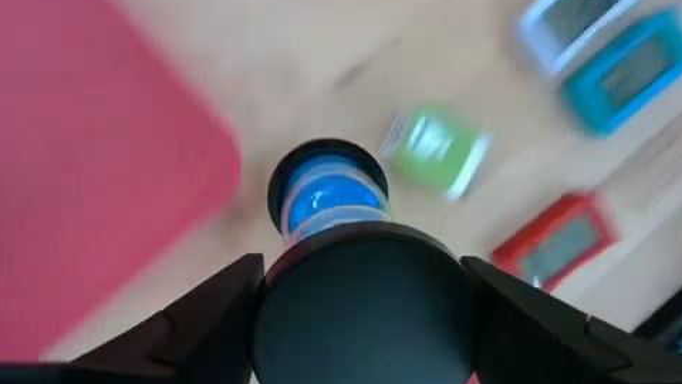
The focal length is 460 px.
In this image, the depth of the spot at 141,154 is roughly 21.5 centimetres.
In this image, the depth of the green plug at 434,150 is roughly 21.0 centimetres.
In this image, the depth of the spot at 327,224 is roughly 10.5 centimetres.
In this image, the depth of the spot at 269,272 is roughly 9.2 centimetres.
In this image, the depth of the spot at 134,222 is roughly 21.9 centimetres.
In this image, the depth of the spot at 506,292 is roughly 8.6 centimetres.
